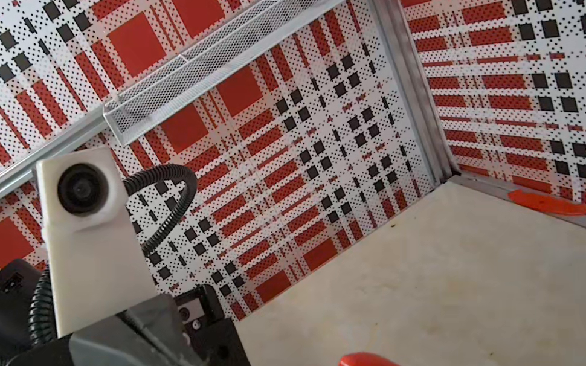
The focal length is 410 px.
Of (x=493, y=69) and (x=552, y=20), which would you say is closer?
(x=552, y=20)

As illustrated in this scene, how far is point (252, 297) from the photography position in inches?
32.42

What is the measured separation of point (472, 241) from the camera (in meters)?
0.681

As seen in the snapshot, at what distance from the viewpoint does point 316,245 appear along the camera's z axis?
0.852m

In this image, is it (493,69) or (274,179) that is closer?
(493,69)

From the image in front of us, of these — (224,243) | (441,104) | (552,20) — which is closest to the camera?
(552,20)

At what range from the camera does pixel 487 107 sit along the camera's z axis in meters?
0.739

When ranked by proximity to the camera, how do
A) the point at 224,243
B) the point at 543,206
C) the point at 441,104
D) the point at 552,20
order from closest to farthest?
the point at 552,20 → the point at 543,206 → the point at 224,243 → the point at 441,104

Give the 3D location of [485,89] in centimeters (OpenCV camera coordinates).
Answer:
(29.0, -13.4, 72.2)

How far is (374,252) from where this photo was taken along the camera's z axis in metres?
0.754

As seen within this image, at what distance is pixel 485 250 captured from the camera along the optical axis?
654mm

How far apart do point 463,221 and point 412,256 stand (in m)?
0.098

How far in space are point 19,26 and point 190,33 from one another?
0.871 ft

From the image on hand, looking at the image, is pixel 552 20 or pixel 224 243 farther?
pixel 224 243

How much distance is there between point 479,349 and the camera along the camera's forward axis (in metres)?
0.525

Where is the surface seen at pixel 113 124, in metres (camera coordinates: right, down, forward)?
(-0.286, -0.087, 0.608)

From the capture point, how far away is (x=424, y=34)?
2.499 feet

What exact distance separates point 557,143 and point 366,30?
33.8cm

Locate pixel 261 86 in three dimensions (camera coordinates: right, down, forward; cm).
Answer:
(-6.2, -15.8, 73.4)

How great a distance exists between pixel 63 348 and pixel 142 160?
0.567m

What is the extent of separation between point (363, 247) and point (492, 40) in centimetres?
35.5

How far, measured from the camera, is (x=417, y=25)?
2.501ft

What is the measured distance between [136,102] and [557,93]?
0.592m
